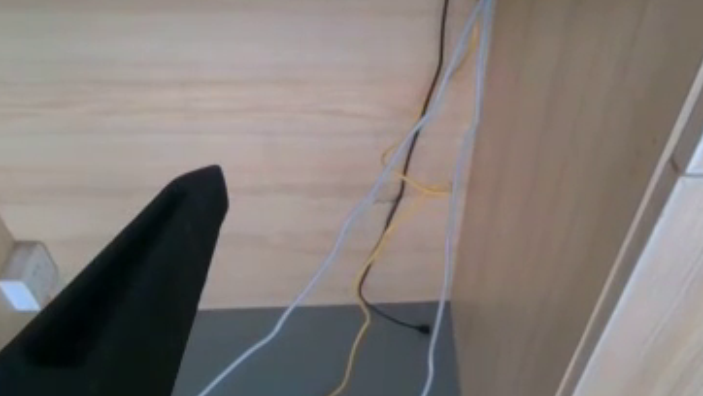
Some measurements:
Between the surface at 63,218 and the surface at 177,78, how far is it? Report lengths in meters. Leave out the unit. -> 0.360
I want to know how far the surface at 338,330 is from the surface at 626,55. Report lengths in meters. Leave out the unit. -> 0.869
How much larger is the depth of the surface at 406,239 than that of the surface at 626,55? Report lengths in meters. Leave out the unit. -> 0.683
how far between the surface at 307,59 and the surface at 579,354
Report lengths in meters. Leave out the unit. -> 0.531
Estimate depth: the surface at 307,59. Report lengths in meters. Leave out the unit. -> 0.861
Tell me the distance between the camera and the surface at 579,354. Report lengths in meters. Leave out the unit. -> 0.505
